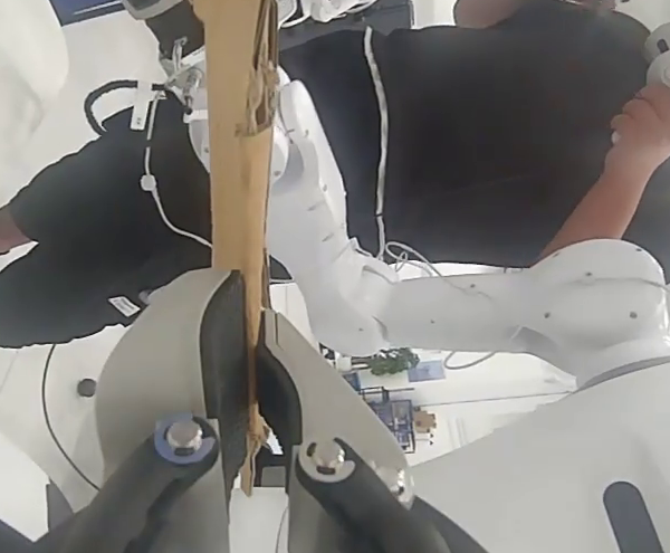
**Question:** Depth of the cardboard at pixel (238, 102) from the viewer?
**Answer:** 11.2 cm

**Question:** Depth of point (96, 272) from the viewer?
**Answer:** 88.4 cm

**Question:** Depth of point (449, 38) from the viewer?
**Answer:** 81.0 cm

**Question:** Depth of point (136, 274) from the viewer?
**Answer:** 88.3 cm

